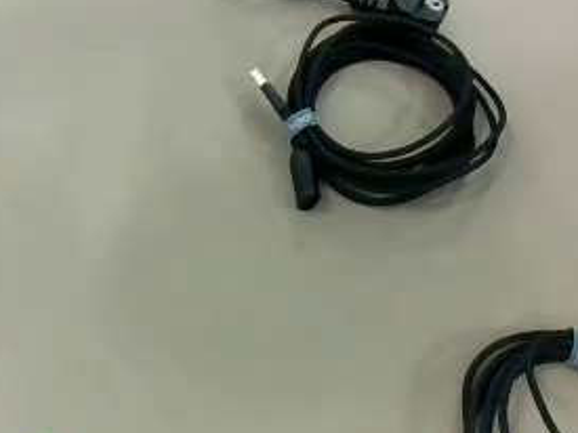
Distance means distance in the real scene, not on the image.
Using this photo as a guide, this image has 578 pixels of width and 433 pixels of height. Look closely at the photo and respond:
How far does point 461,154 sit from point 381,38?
0.091 meters

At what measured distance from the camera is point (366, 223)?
0.430 meters

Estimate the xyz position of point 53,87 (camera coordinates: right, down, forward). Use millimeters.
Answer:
(-146, -82, 457)

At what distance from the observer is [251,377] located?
1.280ft

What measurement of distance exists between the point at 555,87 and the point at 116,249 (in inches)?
11.74

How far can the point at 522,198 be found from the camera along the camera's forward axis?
0.444m

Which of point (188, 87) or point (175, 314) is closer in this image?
point (175, 314)

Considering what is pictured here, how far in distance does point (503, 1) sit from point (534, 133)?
0.108m

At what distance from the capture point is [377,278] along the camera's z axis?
0.417 metres

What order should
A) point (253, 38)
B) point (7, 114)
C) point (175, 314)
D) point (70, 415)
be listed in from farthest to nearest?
1. point (253, 38)
2. point (7, 114)
3. point (175, 314)
4. point (70, 415)

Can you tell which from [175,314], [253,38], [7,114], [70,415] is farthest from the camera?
[253,38]

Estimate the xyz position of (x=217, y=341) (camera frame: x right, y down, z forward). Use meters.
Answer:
(-0.037, 0.066, 0.397)

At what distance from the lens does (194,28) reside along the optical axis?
48.0 cm

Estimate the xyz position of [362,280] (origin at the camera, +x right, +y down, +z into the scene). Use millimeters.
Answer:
(40, 35, 416)

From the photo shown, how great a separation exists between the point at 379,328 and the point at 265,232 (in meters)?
0.082

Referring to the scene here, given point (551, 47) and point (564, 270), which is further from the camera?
point (551, 47)

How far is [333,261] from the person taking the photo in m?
0.420

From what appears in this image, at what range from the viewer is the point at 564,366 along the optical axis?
0.402m

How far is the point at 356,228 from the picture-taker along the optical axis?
0.429 m

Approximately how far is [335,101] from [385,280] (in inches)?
4.62

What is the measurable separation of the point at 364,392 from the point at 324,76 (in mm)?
193

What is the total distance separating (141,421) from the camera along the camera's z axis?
37.6cm
